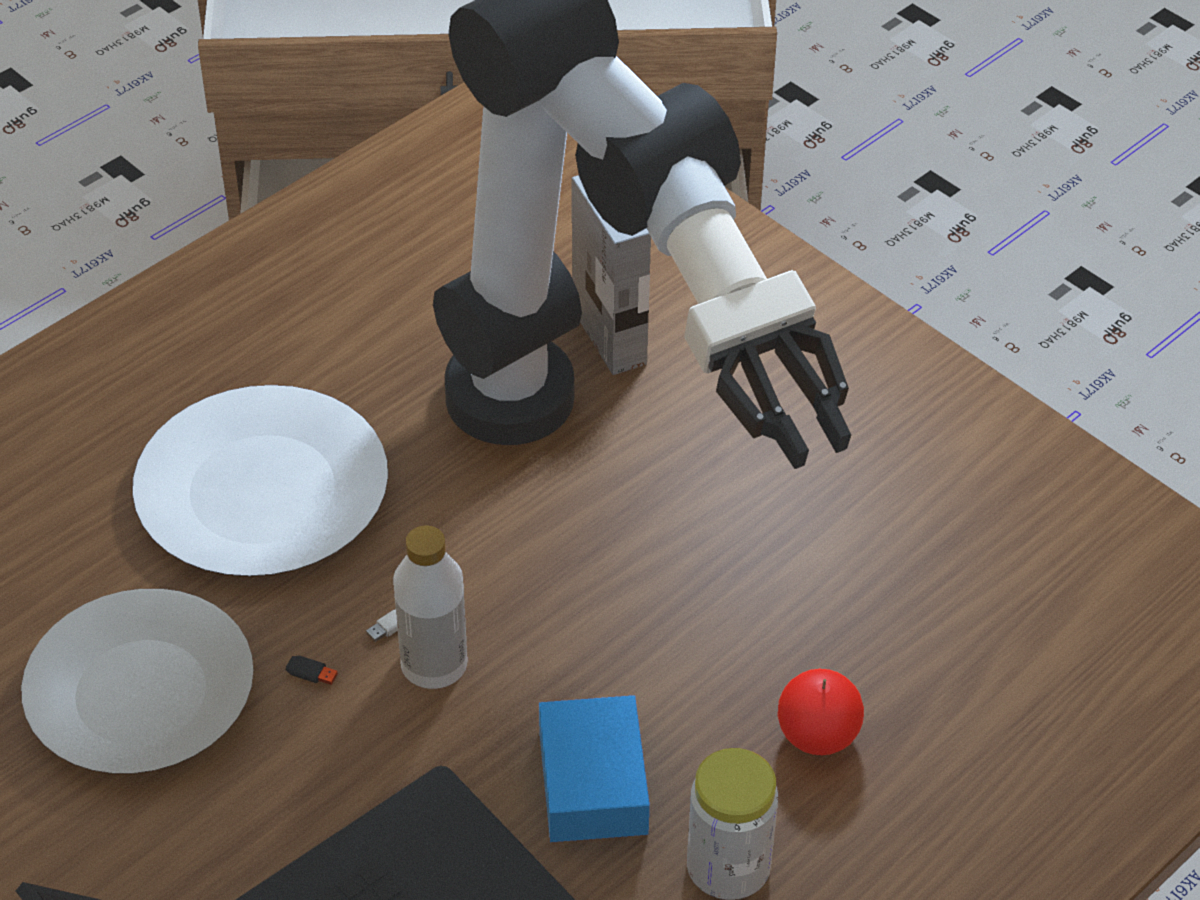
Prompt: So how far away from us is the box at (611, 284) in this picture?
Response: 2.12 metres

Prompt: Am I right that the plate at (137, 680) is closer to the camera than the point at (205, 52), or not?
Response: yes

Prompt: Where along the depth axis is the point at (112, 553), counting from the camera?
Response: 2.06 metres

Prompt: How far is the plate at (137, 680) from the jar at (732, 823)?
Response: 0.52 metres

